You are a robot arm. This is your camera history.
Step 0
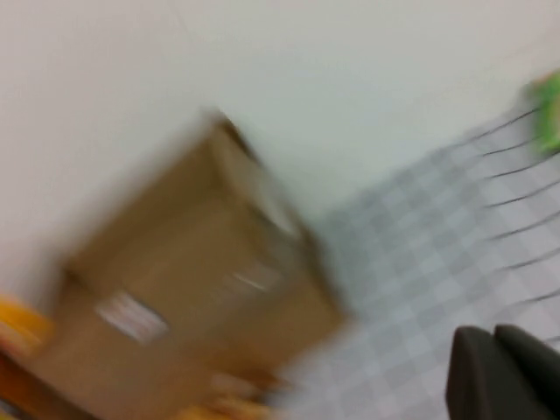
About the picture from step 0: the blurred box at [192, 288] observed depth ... 0.430 meters.
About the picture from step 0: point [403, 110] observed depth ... 0.556 meters.
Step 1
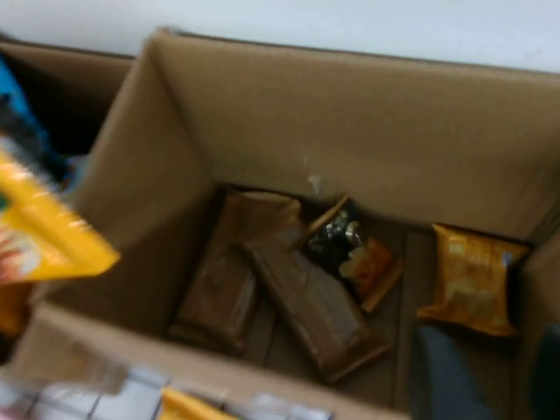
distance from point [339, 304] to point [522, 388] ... 0.126 meters.
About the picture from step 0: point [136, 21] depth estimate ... 0.482 meters.
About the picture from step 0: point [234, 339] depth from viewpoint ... 0.466 meters.
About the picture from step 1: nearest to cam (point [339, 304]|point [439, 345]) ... Point [439, 345].
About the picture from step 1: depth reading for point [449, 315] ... 0.361 meters.
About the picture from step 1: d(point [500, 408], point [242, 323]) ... 0.178 meters.
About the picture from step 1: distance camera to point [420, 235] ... 0.395 meters.
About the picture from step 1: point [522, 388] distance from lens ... 0.338 meters.
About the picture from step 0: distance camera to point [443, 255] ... 0.473 meters.
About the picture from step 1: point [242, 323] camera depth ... 0.378 meters.
